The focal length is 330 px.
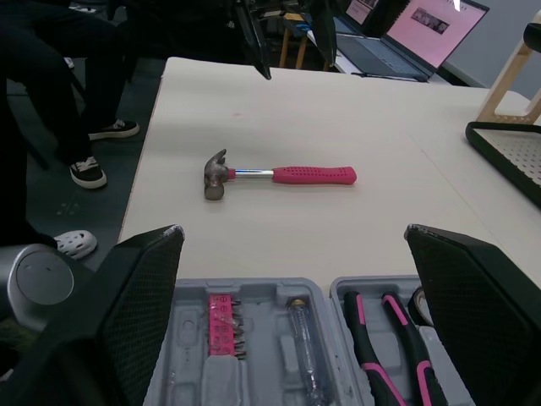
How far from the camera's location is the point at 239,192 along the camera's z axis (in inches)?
14.00

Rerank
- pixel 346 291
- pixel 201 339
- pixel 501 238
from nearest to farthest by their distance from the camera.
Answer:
1. pixel 201 339
2. pixel 346 291
3. pixel 501 238

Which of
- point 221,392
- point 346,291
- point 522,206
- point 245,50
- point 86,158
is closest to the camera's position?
point 221,392

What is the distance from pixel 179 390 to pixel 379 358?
0.444ft

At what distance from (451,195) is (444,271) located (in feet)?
1.254

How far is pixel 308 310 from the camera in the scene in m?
0.242

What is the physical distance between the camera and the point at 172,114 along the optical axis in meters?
0.465

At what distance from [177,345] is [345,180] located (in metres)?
0.257

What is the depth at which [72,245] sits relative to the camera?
1009 millimetres

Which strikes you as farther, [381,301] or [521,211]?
[521,211]

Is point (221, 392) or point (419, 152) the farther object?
point (419, 152)

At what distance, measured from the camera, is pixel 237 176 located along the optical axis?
1.198 ft

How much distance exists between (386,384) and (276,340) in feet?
0.248

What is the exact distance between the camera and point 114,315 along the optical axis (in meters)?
0.058

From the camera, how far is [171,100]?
0.499 metres

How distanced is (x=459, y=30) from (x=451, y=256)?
1.256m

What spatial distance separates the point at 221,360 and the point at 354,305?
106mm

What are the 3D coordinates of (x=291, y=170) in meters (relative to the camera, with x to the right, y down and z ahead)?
(0.022, -0.039, 0.376)

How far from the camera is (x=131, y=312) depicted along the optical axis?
64 mm

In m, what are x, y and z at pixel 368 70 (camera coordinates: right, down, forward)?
(0.316, -0.436, 1.064)

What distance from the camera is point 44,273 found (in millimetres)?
315

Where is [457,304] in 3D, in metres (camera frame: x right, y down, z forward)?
(0.043, 0.023, 0.076)
